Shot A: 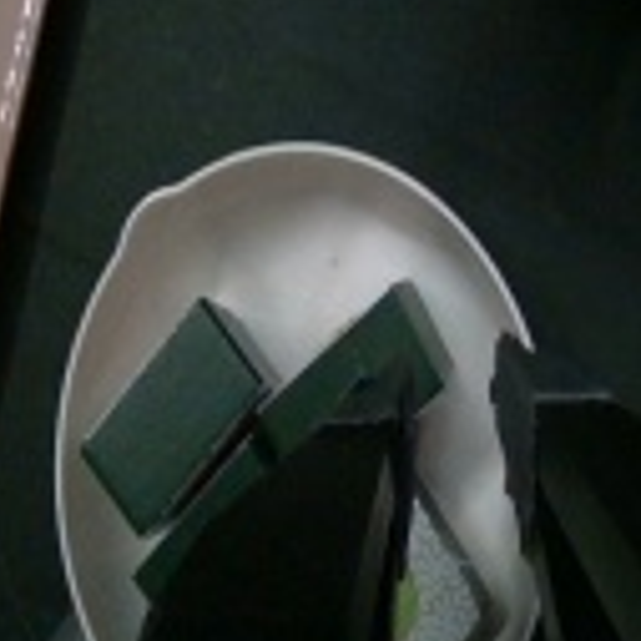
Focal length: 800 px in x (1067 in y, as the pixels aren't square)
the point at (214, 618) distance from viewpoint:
3.0 inches
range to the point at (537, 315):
8.8 inches
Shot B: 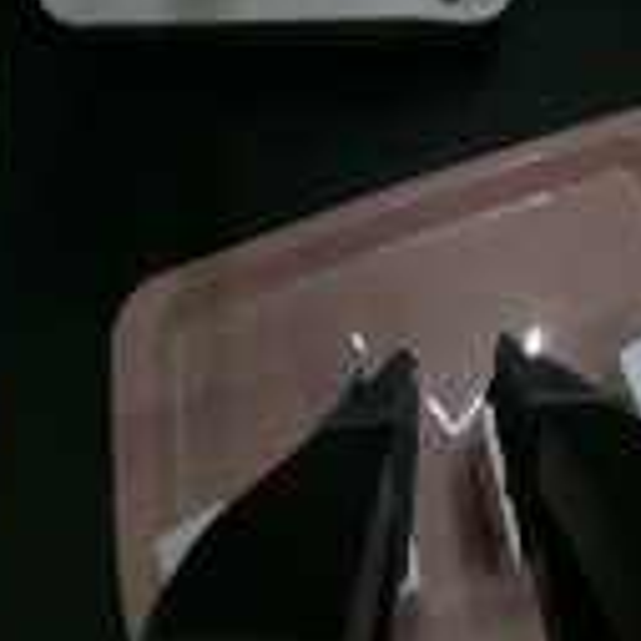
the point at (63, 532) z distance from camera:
11.2 inches
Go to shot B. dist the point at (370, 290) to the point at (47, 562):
5.1 inches
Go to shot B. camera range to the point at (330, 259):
11.7 inches
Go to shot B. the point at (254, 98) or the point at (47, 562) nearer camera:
the point at (47, 562)
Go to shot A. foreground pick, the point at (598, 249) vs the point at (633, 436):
the point at (633, 436)
